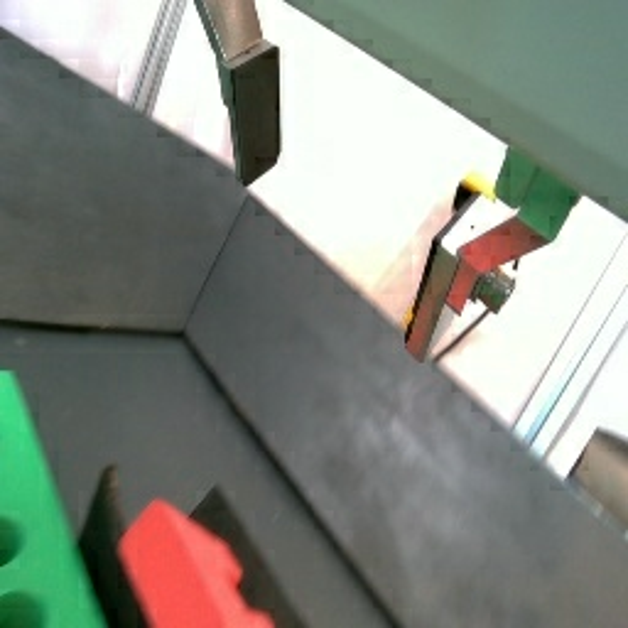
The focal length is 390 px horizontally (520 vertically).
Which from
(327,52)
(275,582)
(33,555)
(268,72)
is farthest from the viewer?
(327,52)

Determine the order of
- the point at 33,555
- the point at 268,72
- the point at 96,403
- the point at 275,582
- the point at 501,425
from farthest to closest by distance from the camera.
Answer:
the point at 501,425 > the point at 96,403 > the point at 275,582 > the point at 33,555 > the point at 268,72

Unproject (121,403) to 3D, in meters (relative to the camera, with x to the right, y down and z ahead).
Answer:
(-0.169, 0.060, 0.349)

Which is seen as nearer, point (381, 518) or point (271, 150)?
point (271, 150)

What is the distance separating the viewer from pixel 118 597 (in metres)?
0.176

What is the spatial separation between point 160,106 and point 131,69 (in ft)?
0.308

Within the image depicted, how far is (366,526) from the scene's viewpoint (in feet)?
1.220

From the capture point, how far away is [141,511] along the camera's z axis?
28.1 centimetres

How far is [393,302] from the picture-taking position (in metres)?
0.588

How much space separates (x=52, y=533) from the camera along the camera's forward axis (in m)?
0.180

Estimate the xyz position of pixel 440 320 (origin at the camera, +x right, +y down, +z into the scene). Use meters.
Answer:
(0.040, 0.001, 0.114)

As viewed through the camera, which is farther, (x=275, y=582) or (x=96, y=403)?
(x=96, y=403)

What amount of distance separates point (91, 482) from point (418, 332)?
0.259 m

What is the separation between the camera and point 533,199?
0.086 meters

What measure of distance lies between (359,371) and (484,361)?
193 millimetres

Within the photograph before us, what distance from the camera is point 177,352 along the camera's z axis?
0.468 metres

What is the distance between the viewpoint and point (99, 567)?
0.604 ft

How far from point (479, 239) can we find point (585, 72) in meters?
0.043

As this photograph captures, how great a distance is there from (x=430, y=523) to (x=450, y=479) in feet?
0.139

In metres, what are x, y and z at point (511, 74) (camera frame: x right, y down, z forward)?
(0.033, -0.029, 0.061)

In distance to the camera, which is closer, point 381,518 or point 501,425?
point 381,518

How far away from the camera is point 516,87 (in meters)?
0.061

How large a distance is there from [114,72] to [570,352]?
1017mm
